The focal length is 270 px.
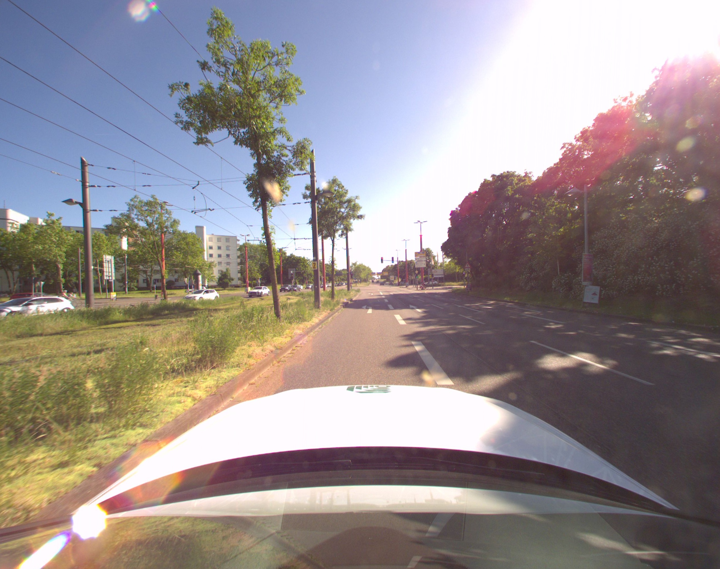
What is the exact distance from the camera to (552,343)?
657 cm

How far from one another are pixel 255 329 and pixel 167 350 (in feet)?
7.00

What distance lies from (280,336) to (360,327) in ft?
10.8

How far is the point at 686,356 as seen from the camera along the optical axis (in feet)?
17.7

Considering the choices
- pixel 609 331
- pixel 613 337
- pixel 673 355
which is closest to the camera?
pixel 673 355

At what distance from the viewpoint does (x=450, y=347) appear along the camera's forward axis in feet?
21.0

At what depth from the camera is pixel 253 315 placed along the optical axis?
802cm

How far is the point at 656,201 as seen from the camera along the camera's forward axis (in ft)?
47.4

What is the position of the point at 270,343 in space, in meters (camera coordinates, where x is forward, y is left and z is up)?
(5.94, 2.09, -1.32)

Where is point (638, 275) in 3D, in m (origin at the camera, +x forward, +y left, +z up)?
(14.07, -14.29, 0.39)

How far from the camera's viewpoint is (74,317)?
10.2 meters

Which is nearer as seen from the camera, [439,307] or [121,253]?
[439,307]

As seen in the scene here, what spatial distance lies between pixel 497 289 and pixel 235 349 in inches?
1182

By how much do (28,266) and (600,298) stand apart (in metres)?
94.2

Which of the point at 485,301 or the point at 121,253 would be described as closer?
the point at 485,301

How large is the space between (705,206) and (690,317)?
7717mm

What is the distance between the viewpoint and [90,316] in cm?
1065

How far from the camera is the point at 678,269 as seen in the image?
13433mm

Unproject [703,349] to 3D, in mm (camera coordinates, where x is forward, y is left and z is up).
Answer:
(6026, -7566, -1470)

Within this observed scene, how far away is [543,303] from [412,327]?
1181 cm

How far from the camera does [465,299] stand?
24.4 meters

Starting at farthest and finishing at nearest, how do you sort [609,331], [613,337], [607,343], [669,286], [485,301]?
1. [485,301]
2. [669,286]
3. [609,331]
4. [613,337]
5. [607,343]

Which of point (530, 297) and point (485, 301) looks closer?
point (530, 297)
